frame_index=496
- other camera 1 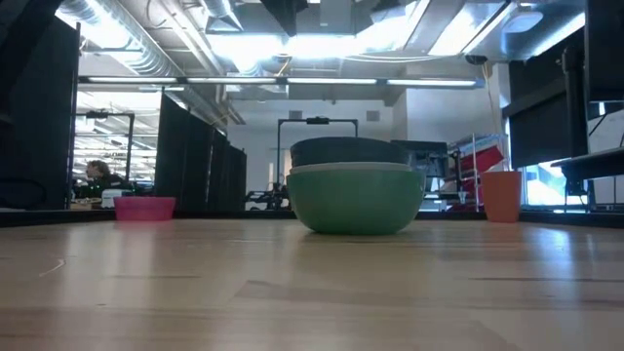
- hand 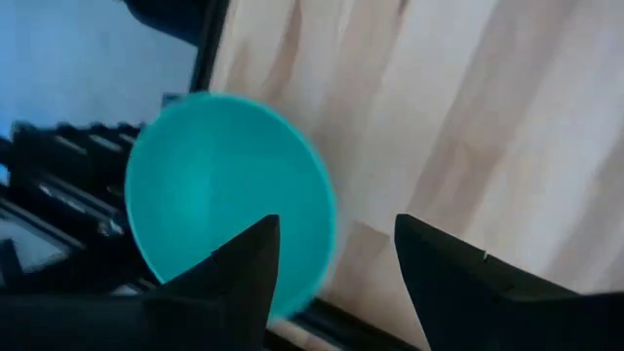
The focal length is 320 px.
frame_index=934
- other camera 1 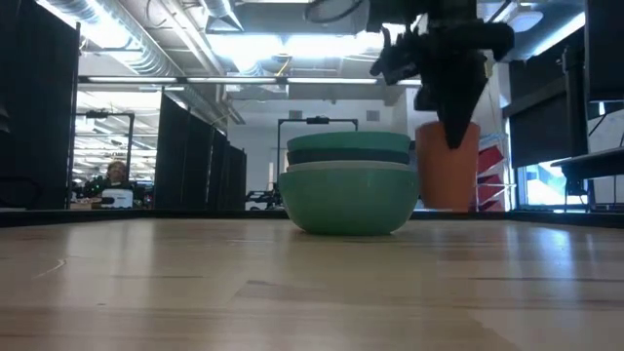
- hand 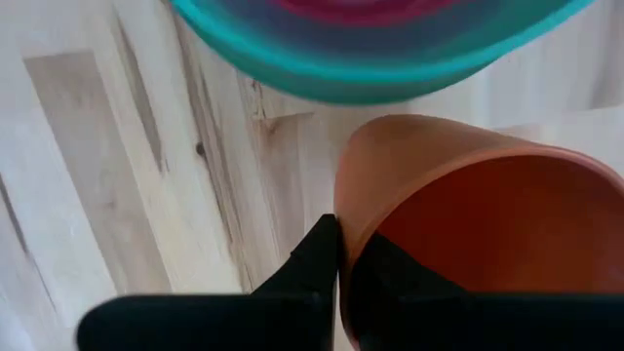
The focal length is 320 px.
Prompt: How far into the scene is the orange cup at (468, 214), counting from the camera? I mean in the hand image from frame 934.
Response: Looks like 13.5 centimetres.

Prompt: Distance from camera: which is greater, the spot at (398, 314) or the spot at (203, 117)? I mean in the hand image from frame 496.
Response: It would be the spot at (398, 314).

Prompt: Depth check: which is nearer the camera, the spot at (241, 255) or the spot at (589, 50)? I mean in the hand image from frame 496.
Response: The spot at (241, 255), by the look of it.

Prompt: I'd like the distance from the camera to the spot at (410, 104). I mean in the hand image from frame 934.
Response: Roughly 18.5 centimetres.

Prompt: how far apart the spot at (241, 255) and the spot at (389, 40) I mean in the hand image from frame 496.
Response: They're about 19.4 centimetres apart.

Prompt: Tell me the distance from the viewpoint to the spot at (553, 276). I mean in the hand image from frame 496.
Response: Close to 20.8 centimetres.

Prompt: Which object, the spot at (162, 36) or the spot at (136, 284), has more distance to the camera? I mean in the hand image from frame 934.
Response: That's the spot at (136, 284).

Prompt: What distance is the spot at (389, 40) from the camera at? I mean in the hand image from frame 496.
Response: Approximately 21.6 centimetres.

